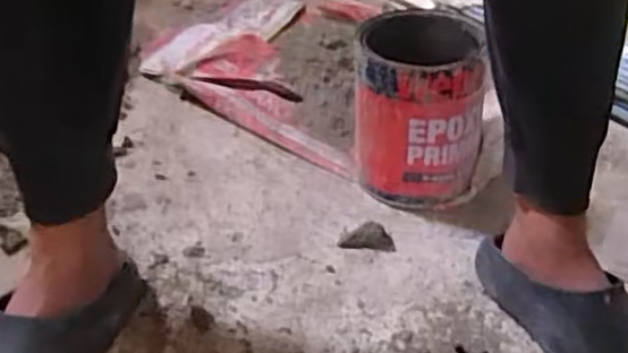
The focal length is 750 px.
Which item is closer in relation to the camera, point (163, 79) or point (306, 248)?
point (306, 248)

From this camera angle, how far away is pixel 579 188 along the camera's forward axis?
0.73m

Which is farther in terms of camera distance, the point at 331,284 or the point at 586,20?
the point at 331,284

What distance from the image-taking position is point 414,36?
0.93 meters

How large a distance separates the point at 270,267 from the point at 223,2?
2.256 ft

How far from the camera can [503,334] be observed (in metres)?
0.80

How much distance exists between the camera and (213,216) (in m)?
0.93

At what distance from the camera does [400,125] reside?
0.89 m

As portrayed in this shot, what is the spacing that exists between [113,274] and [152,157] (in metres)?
0.27

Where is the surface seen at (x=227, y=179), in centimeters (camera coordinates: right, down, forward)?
(-11.3, 0.4, 98.5)

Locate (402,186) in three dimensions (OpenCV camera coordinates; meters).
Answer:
(0.111, 0.012, 0.937)

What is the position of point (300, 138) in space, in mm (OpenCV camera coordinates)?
(-18, -53, 1060)

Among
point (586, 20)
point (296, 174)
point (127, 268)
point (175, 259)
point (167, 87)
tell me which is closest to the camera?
point (586, 20)

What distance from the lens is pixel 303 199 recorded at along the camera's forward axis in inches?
38.09

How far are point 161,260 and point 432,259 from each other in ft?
1.02

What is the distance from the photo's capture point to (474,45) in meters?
0.92

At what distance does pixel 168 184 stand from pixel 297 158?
0.587 ft

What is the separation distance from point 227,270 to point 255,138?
0.27 m

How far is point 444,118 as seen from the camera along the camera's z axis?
879 millimetres

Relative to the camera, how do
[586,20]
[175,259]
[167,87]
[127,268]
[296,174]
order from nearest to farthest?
[586,20]
[127,268]
[175,259]
[296,174]
[167,87]

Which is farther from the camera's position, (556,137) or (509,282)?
(509,282)

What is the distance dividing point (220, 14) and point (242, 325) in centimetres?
72.7

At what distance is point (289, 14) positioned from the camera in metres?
1.35
